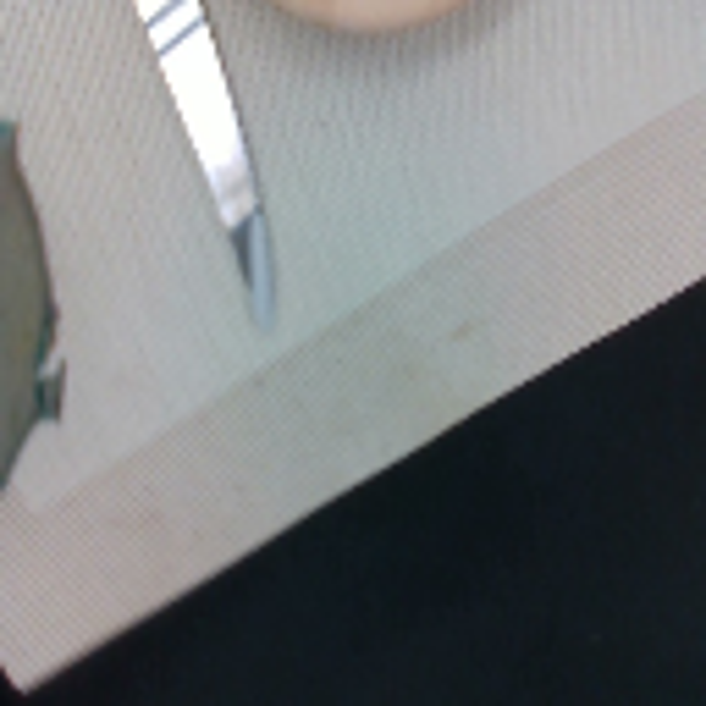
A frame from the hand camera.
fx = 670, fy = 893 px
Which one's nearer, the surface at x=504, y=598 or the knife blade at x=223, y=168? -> The knife blade at x=223, y=168.
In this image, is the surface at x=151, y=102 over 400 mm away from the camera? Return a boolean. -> False
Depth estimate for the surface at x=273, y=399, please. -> About 21.3 cm.
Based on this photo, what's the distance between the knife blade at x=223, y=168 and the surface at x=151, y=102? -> About 2.3 cm.
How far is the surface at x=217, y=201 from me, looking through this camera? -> About 19.3 cm.
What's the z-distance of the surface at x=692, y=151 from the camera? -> About 18.3 cm.
